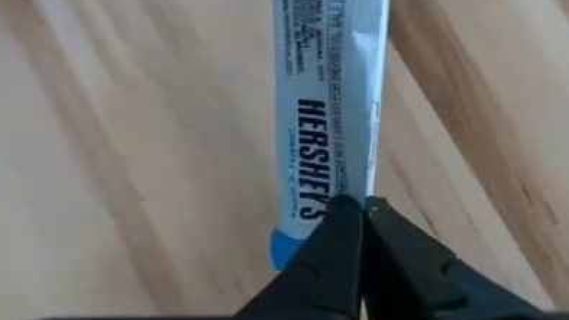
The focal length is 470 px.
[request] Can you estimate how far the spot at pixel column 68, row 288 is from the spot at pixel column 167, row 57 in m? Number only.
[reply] 0.075
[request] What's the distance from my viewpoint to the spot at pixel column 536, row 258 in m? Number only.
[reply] 0.120
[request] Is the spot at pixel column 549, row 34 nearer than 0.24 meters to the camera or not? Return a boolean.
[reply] True
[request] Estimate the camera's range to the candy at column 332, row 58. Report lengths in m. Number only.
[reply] 0.102
